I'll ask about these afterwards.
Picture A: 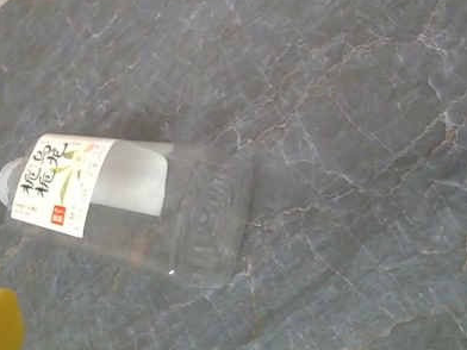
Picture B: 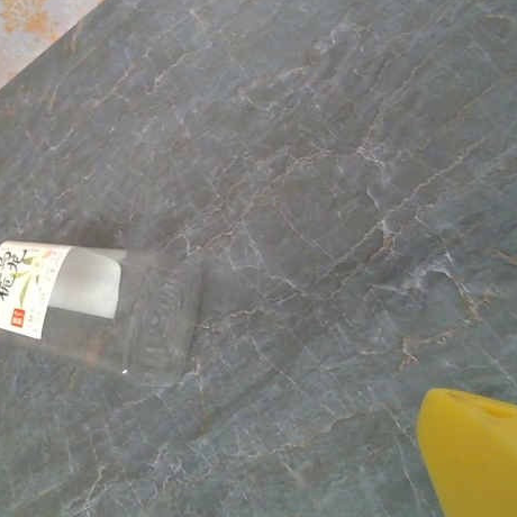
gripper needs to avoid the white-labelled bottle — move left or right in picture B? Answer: right
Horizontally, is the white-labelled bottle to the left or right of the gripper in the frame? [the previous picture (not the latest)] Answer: left
